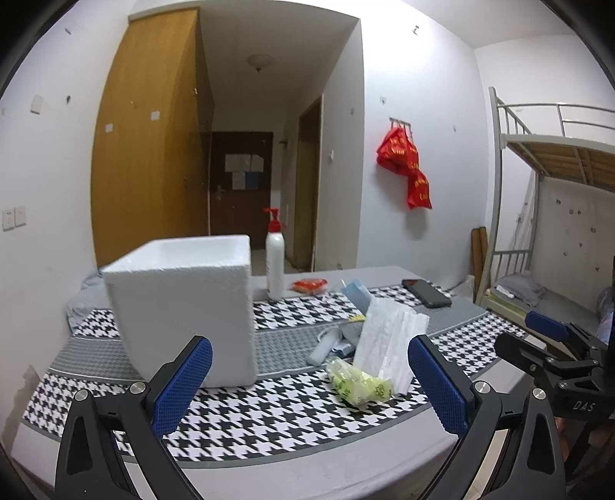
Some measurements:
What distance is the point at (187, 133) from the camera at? Around 1658 millimetres.
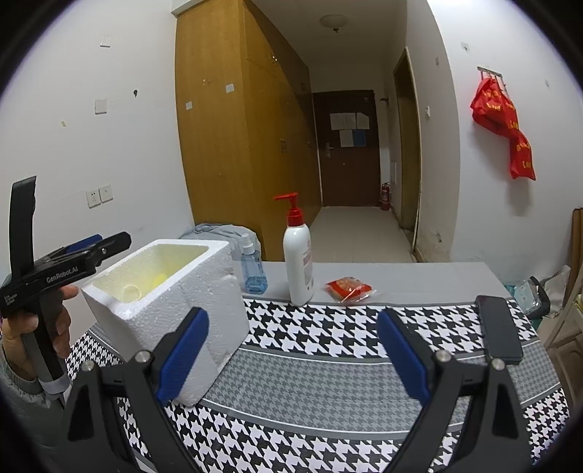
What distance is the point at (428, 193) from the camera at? Around 1535 millimetres.
